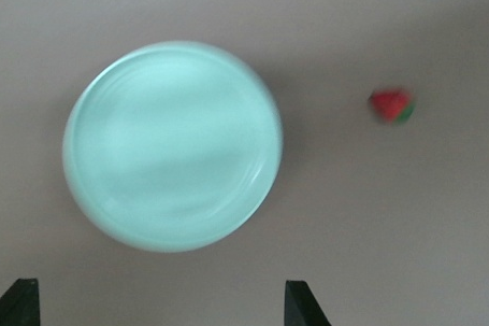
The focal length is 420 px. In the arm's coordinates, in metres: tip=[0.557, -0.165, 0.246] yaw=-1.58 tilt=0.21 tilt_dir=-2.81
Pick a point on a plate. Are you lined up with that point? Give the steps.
Plate: pixel (172, 145)
Where the gripper would land: (159, 123)
Gap right in the image ≈ 0.012 m
Gap up in the image ≈ -0.022 m
Image right, in the arm's axes = (cos(yaw), sin(yaw)) = (cos(-1.58), sin(-1.58)) = (-0.009, -1.000)
Image up, in the arm's axes = (-sin(yaw), cos(yaw)) = (1.000, -0.009)
Move = gap right * image right + gap up * image up = 0.012 * (-0.009, -1.000) + (-0.022) * (1.000, -0.009) = (-0.022, -0.012) m
Target = tip + move = (0.557, -0.165) + (-0.022, -0.012) = (0.535, -0.177) m
Length of the move = sqrt((-0.022)^2 + (-0.012)^2) = 0.025 m
Lined up (within 0.02 m)? 0.025 >= 0.02, so no
